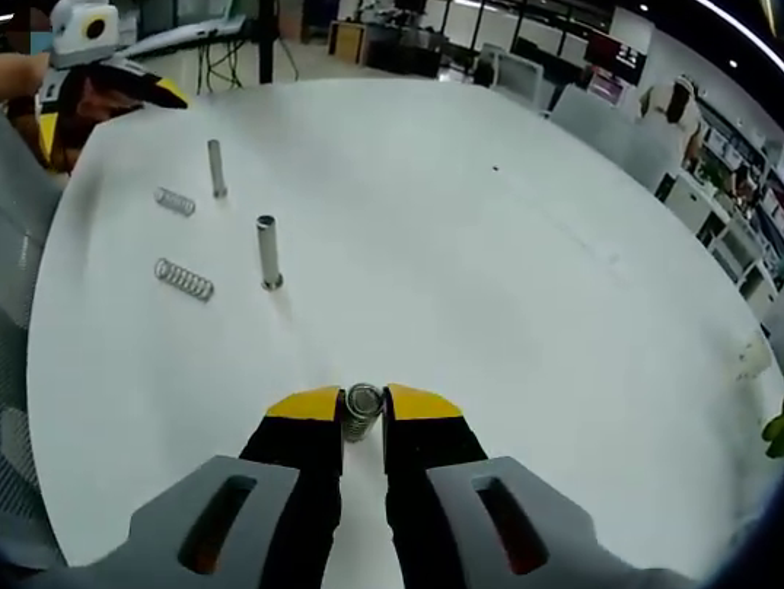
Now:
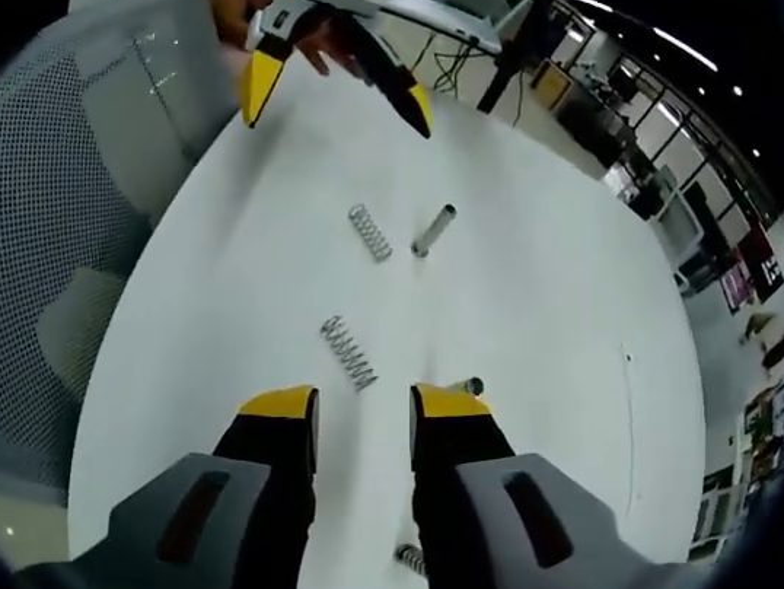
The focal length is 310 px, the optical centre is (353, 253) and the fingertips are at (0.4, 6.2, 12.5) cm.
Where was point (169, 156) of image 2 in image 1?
[24, 253]
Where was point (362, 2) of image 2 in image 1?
[99, 49]
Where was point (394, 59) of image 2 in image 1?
[139, 73]
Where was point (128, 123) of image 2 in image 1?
out of view
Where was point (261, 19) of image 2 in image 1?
[39, 98]
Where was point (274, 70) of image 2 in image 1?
[53, 120]
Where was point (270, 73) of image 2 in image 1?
[51, 124]
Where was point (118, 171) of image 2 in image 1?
out of view
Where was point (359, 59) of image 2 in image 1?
[119, 90]
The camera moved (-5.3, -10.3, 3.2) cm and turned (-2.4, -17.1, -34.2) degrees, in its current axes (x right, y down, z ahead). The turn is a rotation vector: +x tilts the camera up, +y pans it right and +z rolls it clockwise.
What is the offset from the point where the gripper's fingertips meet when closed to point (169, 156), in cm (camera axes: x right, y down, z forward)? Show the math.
Match in image 1: (24, 253)
Lens distortion: too large to triangulate
Depth by eye ≈ 24.1 cm
Right of the camera ≈ -17.1 cm
Down from the camera ≈ -9.0 cm
From the fingertips = (right, down, depth) - fingertips = (-17.1, -9.0, 24.1) - (0.4, 6.2, 12.5) = (-17.5, -15.2, 11.6) cm
If I closed now, would that point be between the fingertips? no
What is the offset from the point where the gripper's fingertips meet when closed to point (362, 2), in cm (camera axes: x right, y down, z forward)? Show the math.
Match in image 1: (99, 49)
Lens distortion: too large to triangulate
Depth by eye ≈ 18.7 cm
Right of the camera ≈ 0.7 cm
Down from the camera ≈ -20.1 cm
From the fingertips = (right, down, depth) - fingertips = (0.7, -20.1, 18.7) - (0.4, 6.2, 12.5) = (0.3, -26.3, 6.2) cm
If I closed now, would that point be between the fingertips? no
